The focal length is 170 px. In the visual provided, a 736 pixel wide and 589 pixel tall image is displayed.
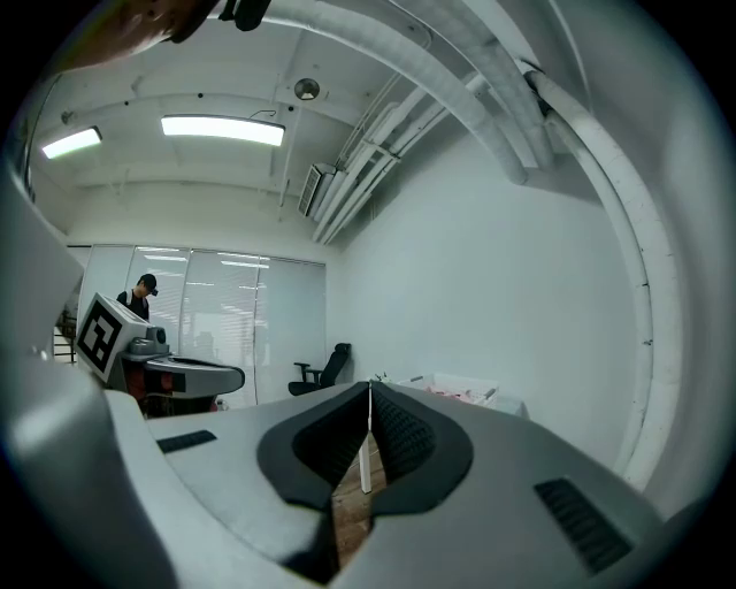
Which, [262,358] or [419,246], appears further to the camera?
[262,358]

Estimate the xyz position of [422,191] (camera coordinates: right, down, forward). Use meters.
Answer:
(0.499, -0.930, 1.437)

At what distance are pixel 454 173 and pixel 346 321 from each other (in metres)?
2.261

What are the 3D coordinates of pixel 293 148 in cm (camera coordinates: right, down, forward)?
(-97.1, -187.3, 179.1)

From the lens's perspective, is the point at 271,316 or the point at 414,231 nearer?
the point at 414,231

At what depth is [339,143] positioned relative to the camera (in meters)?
1.785

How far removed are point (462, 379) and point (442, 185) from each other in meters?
1.401

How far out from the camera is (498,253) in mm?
873

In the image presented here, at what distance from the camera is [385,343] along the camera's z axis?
1.745 meters

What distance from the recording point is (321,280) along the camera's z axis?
279.4 cm

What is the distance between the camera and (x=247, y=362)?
80.37 inches

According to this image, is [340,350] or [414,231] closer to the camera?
[414,231]

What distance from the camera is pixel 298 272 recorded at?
263.1 centimetres

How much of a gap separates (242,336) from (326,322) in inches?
49.16

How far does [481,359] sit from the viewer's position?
0.912m

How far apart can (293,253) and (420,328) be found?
2.240 m

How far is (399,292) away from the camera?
1634 mm

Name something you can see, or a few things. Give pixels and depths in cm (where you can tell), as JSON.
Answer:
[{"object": "person", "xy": [144, 296]}, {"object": "basket", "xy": [461, 389], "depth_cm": 66.8}]
